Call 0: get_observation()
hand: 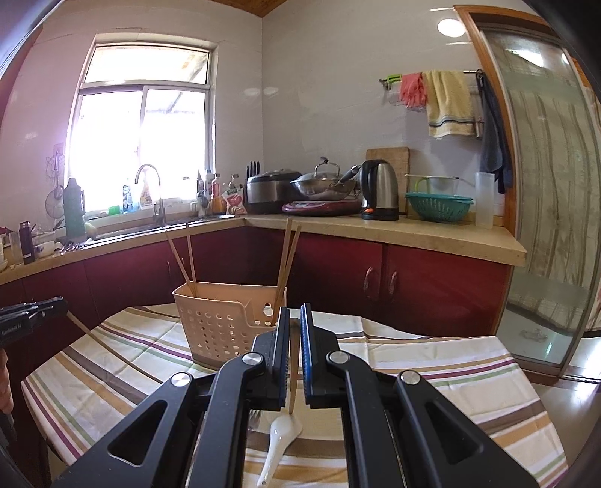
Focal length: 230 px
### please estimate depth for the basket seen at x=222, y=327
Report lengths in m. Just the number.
0.329

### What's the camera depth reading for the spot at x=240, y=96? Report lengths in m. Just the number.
1.524

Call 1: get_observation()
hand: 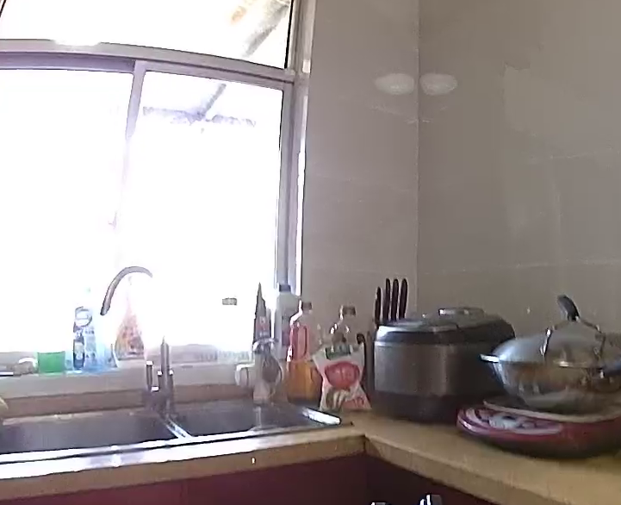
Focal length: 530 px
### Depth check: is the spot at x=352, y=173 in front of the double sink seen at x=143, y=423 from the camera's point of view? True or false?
False

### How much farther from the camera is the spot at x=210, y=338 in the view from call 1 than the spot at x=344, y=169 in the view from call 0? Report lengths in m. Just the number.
0.286

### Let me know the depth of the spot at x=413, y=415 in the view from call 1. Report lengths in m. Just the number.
1.092

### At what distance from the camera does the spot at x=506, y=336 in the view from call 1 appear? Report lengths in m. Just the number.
1.149

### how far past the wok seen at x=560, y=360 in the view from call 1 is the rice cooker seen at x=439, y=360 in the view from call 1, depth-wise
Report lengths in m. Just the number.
0.245

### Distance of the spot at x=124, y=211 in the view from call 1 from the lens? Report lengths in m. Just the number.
1.531

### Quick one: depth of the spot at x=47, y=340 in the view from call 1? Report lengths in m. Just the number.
1.375

